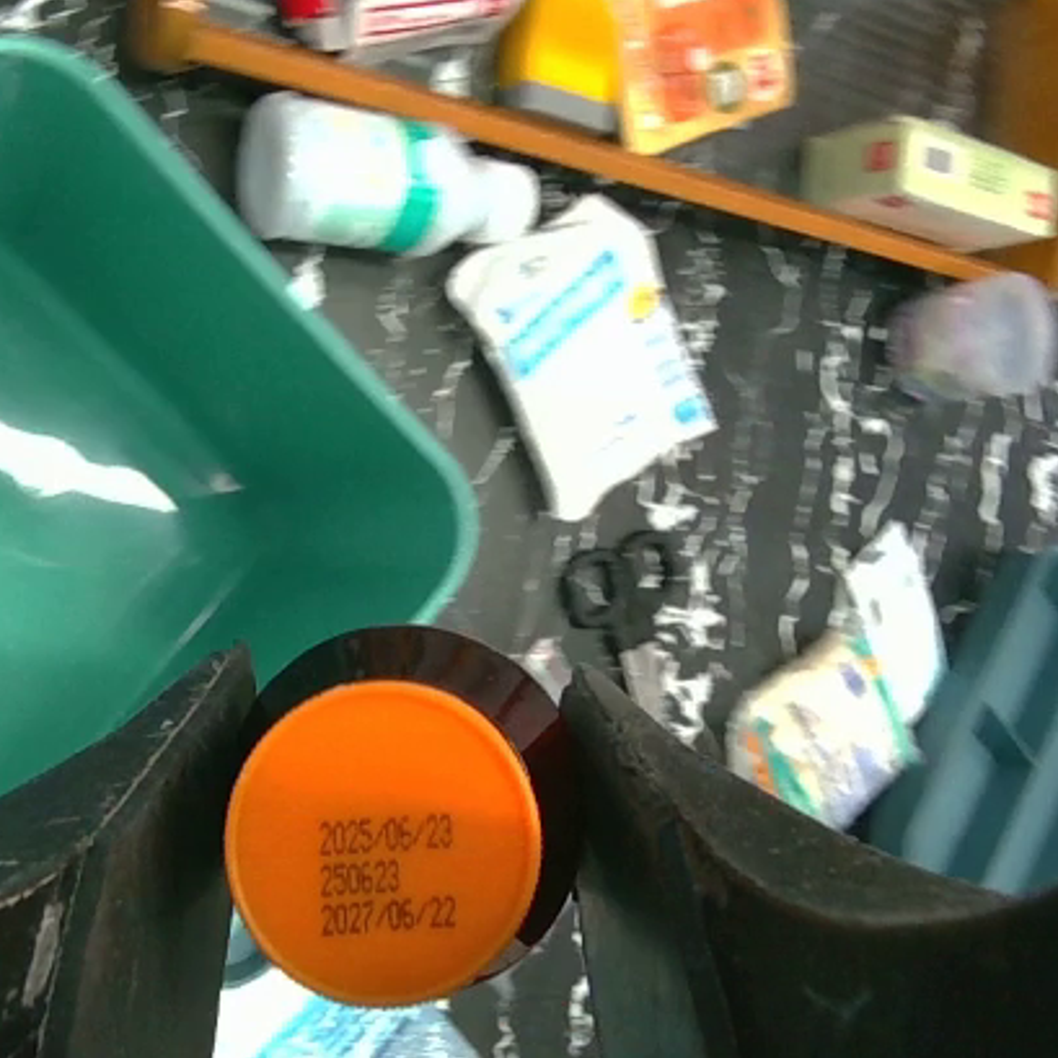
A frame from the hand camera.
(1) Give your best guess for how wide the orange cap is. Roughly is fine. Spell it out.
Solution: Thirty-one millimetres
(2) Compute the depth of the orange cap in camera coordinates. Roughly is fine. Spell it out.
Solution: One hundred millimetres
